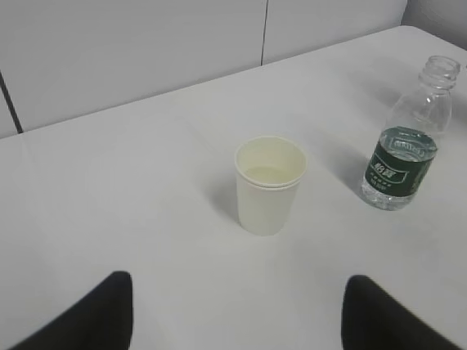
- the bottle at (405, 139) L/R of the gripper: Right.
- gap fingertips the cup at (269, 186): 25.6 centimeters.
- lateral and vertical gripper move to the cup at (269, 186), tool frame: Right: 2.9 centimeters and down: 6.6 centimeters.
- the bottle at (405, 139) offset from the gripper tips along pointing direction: 30.3 centimeters.
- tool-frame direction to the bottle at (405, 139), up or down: Down.
